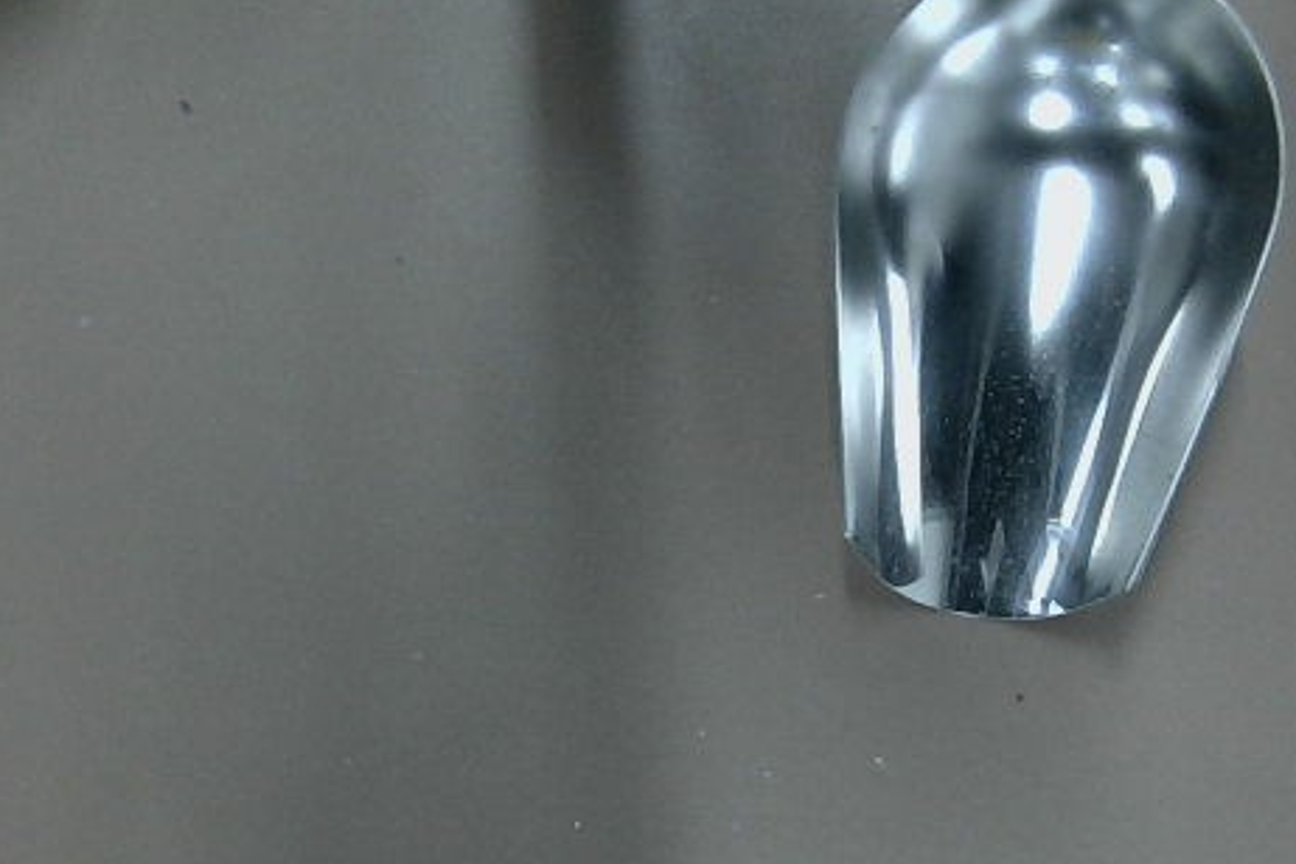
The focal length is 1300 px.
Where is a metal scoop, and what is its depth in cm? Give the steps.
Position in the image: (1061, 150)
Edge pixels: (840, 272), (1258, 272)
Size in the image = 1258 − 840 = 418 px
Real size ≈ 9.3 cm
Distance = focal length × real size / size in the image = 1300 × 9.3 / 418 = 28.9 cm
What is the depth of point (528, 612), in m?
0.317
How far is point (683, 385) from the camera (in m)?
0.319
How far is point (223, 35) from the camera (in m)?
0.320
